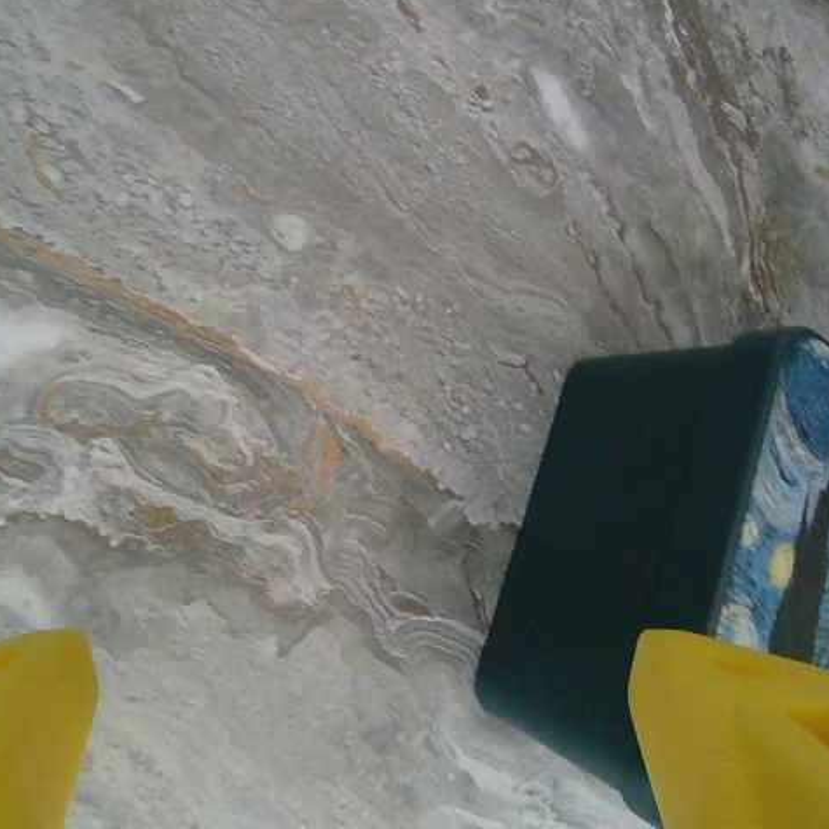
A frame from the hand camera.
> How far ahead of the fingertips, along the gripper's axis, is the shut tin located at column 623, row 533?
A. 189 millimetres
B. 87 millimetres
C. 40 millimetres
B.
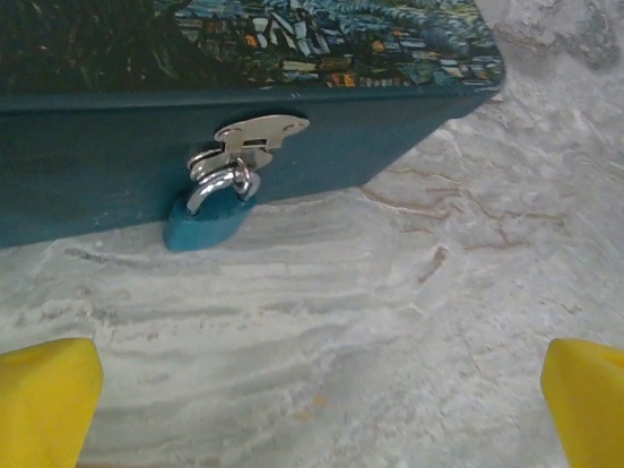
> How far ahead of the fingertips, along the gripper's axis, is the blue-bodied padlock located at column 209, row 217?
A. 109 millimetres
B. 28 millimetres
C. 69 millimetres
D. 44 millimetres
D.
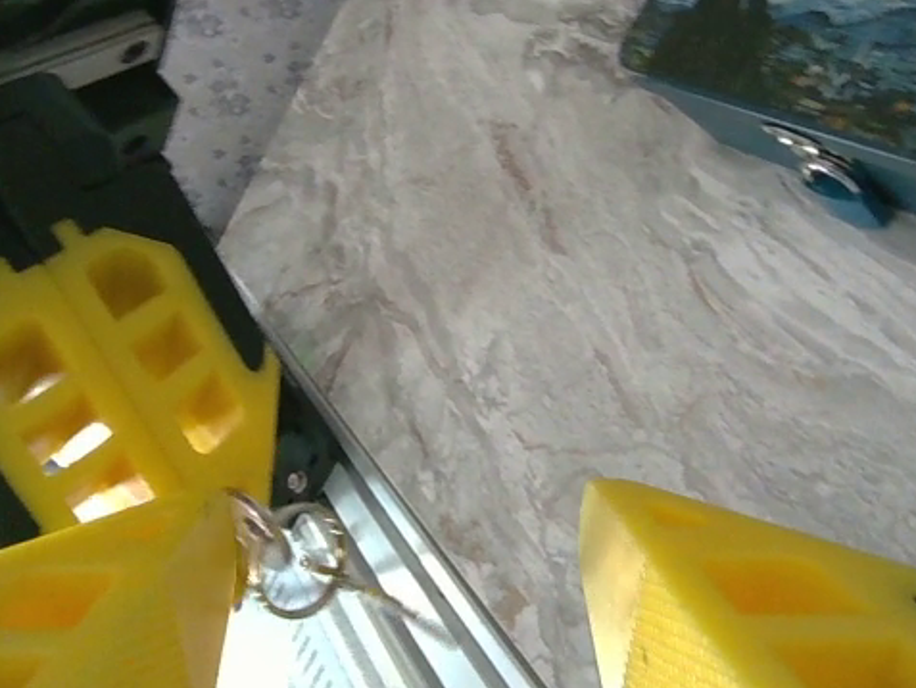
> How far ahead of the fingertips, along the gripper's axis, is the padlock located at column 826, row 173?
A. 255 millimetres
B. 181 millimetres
B.
